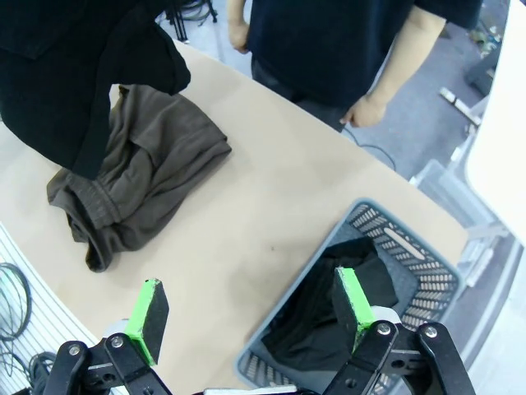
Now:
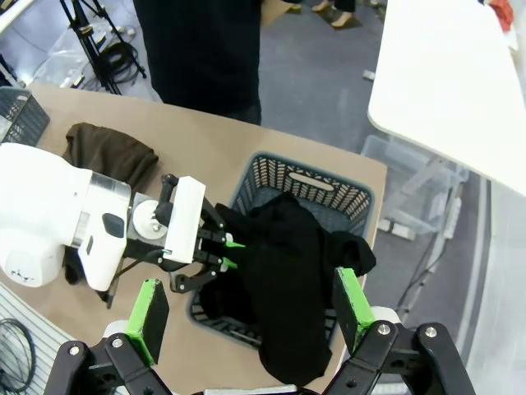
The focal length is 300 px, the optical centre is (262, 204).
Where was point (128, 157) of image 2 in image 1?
[195, 139]
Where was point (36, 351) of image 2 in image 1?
[33, 307]
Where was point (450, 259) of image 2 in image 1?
[464, 306]
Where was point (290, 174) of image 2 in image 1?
[385, 229]
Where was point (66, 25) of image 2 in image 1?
out of view
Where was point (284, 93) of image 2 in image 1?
hidden
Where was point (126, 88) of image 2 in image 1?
[192, 28]
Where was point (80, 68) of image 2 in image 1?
out of view
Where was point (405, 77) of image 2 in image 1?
[507, 136]
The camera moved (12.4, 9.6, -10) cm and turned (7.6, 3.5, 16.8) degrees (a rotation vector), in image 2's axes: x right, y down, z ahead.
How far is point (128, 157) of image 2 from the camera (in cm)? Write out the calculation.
Same point in image 1: (195, 139)
Lens distortion: too large to triangulate
Estimated depth ≈ 58.8 cm
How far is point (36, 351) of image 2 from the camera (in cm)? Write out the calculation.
Same point in image 1: (33, 307)
Lens distortion: too large to triangulate
Estimated depth ≈ 61.9 cm
